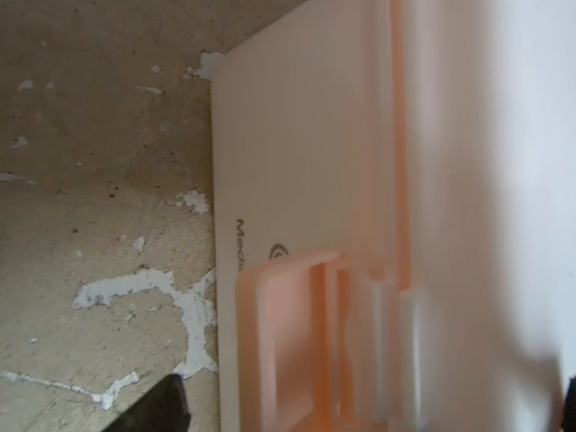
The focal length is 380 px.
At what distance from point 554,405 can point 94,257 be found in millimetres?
171

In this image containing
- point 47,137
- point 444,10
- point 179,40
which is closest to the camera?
point 444,10

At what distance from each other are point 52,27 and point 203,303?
0.12 meters

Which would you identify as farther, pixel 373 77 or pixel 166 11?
pixel 166 11

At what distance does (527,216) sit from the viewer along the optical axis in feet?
0.24

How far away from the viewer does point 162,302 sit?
0.633ft

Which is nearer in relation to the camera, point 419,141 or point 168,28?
point 419,141

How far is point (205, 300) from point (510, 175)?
0.531 ft

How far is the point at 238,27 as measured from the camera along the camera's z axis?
0.674ft

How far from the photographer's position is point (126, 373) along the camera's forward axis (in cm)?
18.7

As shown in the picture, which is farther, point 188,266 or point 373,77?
point 188,266

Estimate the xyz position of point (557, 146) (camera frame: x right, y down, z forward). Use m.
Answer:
(0.065, -0.016, 0.080)

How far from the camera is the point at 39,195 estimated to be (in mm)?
168

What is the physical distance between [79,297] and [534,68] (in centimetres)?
17.9

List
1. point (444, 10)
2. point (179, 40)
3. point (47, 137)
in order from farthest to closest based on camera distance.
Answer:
1. point (179, 40)
2. point (47, 137)
3. point (444, 10)

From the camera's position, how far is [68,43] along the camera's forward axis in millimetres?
169

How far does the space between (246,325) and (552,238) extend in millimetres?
72

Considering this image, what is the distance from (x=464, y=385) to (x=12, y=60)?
182 millimetres

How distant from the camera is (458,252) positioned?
7.9 cm

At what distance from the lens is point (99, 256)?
0.587 ft

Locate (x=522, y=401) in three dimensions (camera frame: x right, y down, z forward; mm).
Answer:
(51, 38, 77)

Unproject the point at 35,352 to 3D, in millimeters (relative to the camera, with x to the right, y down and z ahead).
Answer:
(-90, 46, 170)

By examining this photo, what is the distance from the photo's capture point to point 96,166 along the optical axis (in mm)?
177
